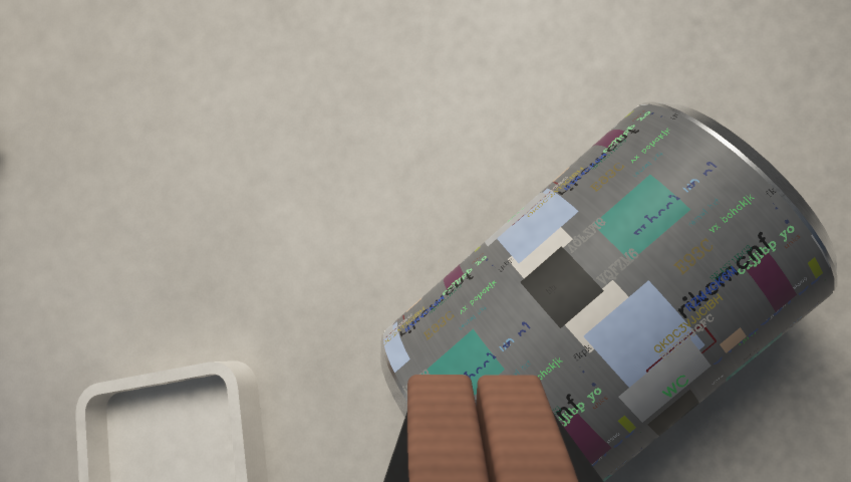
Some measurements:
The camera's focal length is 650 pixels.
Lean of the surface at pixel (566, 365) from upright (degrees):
81 deg
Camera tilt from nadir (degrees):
18 deg
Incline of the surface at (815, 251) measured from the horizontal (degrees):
39 deg
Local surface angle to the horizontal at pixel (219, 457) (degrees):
0 deg
